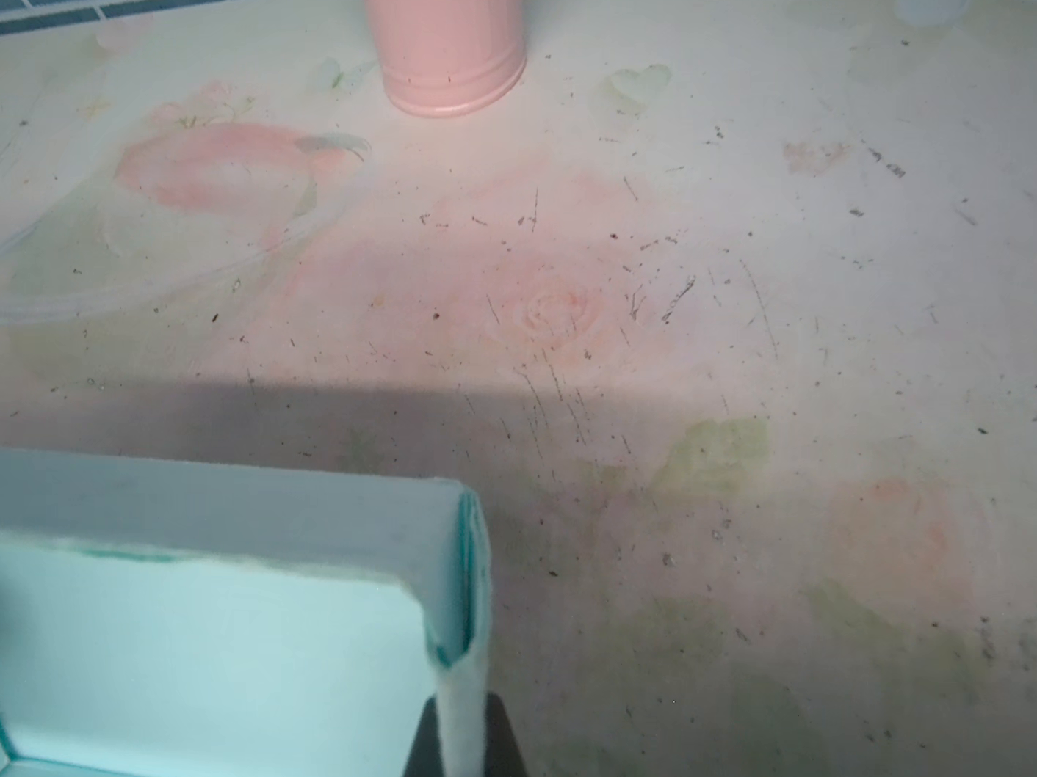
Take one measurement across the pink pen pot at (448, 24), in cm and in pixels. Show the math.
True span ≈ 8.6 cm
Edges: (376, 46), (524, 46)
Span in the image = 524 − 376 = 148 px
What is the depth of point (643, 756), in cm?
16.0
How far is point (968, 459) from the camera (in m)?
0.18
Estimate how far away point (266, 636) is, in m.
0.12
